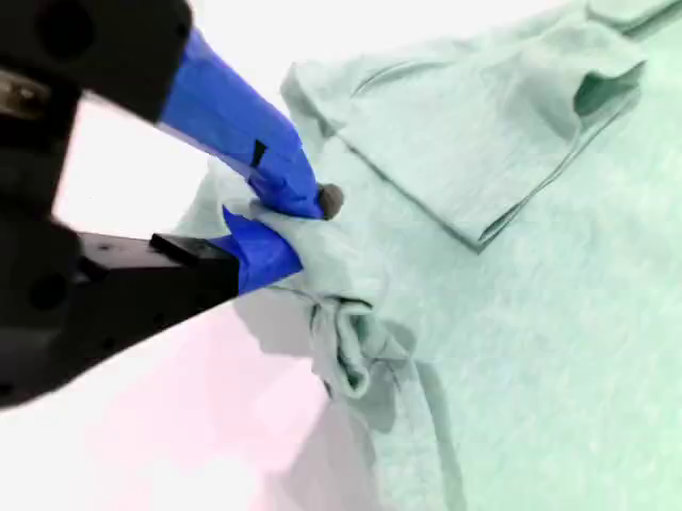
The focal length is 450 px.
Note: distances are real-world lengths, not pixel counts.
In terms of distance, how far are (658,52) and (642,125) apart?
3.0cm

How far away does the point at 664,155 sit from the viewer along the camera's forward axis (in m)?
0.150

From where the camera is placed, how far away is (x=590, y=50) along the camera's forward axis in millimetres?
160

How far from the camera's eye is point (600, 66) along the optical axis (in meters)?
0.155

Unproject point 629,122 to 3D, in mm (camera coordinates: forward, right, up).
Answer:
(159, 90, 46)

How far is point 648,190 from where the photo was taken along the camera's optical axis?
14.8 cm

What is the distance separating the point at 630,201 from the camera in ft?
0.489

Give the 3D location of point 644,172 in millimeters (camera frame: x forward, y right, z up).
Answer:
(151, 90, 26)

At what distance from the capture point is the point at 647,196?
0.147m

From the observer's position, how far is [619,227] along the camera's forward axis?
0.482 ft

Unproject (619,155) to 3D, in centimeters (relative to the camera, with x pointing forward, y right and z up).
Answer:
(15.7, 8.5, 3.3)

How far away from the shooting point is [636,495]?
0.120 meters

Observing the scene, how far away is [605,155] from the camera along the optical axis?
158 millimetres
